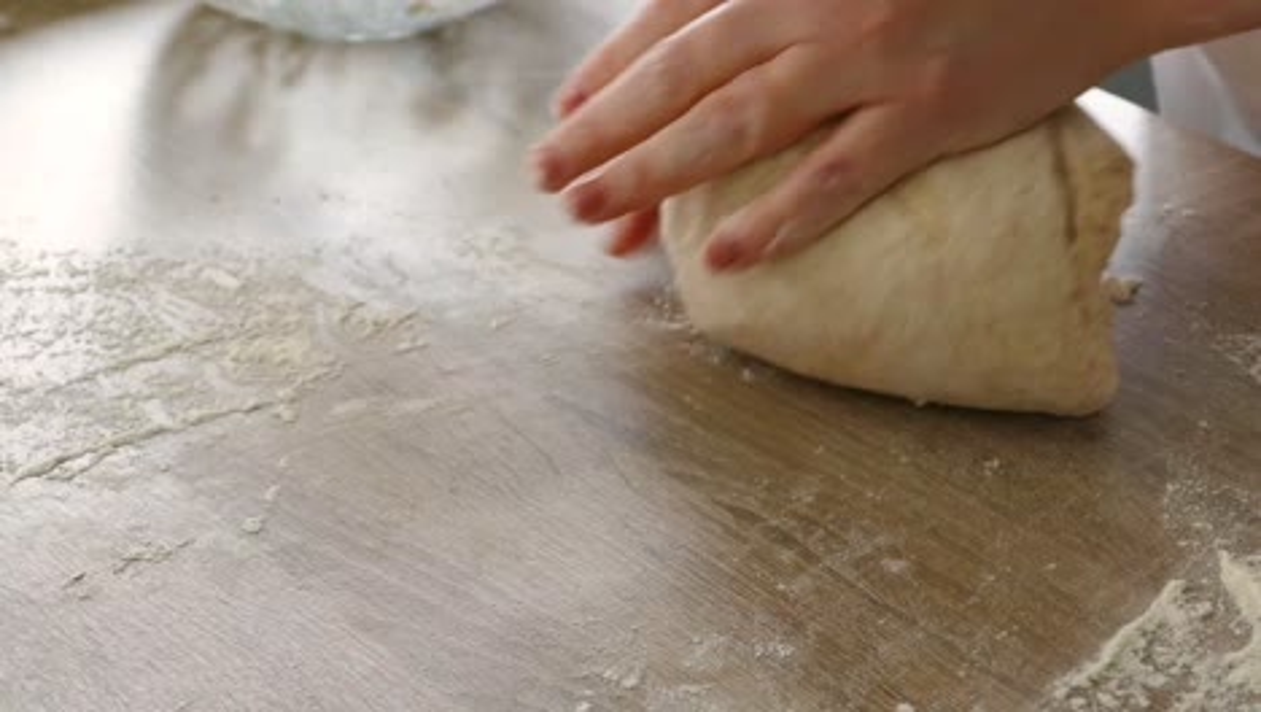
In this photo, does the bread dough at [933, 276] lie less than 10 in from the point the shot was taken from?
no
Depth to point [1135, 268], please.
about 36.7 in
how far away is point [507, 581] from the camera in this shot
about 31.6 in
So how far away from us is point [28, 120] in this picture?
about 41.3 in
